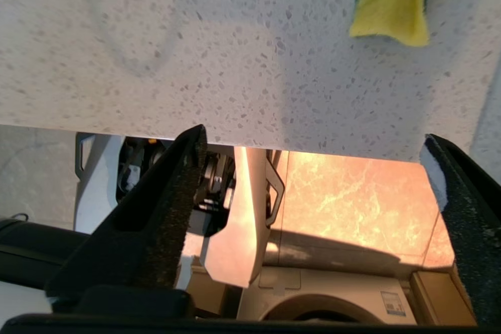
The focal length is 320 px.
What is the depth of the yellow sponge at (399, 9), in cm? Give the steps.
Physical span: about 3.5 cm
Edge pixels: (355, 9), (424, 9)
Apparent span = 424 - 355 = 69 px
Distance from the camera = focal length * physical span / apparent span = 320 * 3.5 / 69 = 16.2 cm
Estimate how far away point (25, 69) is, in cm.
19.4
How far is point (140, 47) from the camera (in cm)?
18.9
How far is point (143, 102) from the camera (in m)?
0.202
